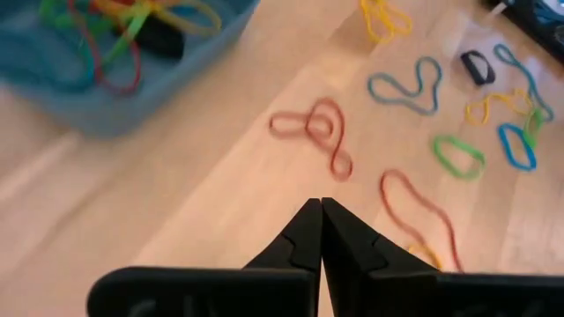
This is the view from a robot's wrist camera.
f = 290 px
What's the depth to point (510, 59)?
A: 29.6 inches
B: 17.1 inches
C: 9.9 inches
D: 51.2 inches
=> B
What's the z-distance of point (483, 134) from the camera?
A: 13.9 inches
B: 22.6 inches
=> A
Work out how much farther point (453, 69) lies from the camera than point (301, 165) does.
A: 4.8 inches
B: 8.0 inches
=> A
For this image, determine the depth of point (35, 37).
A: 12.8 inches
B: 8.4 inches
=> B
Find the distance between point (254, 84) and the camera.
A: 10.6 inches
B: 21.5 inches
=> A
Estimate how far from the lens point (464, 115) is.
A: 8.6 inches
B: 14.0 inches
=> B
